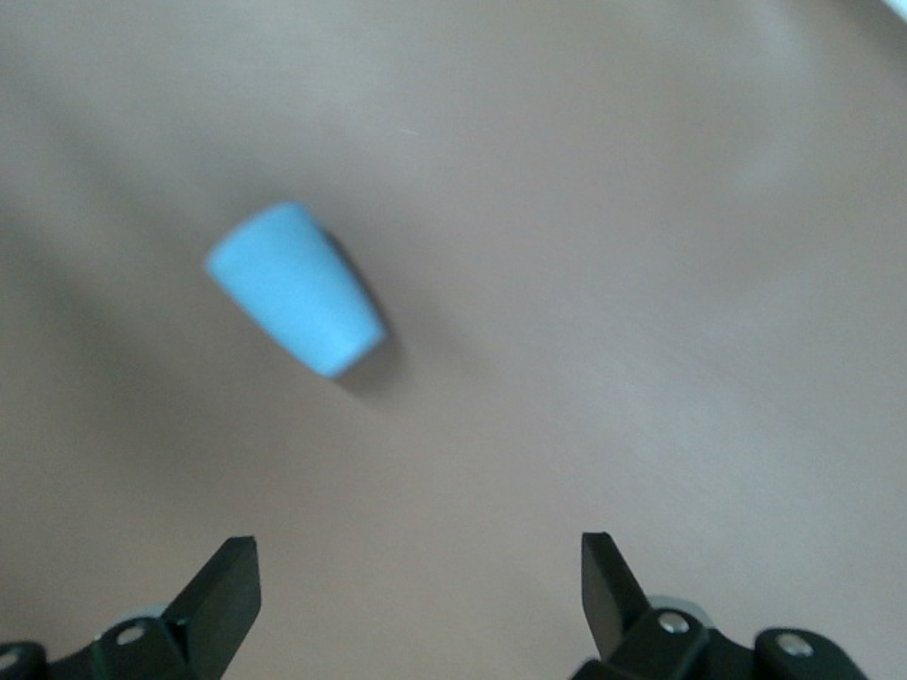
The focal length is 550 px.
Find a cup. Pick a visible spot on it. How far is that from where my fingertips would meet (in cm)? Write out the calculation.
Where the fingertips would meet: at (420, 541), depth ≈ 16.4 cm
Cup: at (295, 291), depth ≈ 35.0 cm
Forward = object depth - fingertip depth = 35.0 - 16.4 = 18.6 cm
Right of the fingertips ≈ -9.2 cm
Down from the fingertips ≈ -9.2 cm
Straight-line distance = √(forward² + right² + down²) = √(18.6² + (-9.2)² + (-9.2)²) = 22.7 cm
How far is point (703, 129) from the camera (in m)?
0.388
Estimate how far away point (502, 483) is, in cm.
41.7
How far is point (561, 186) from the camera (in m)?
0.399
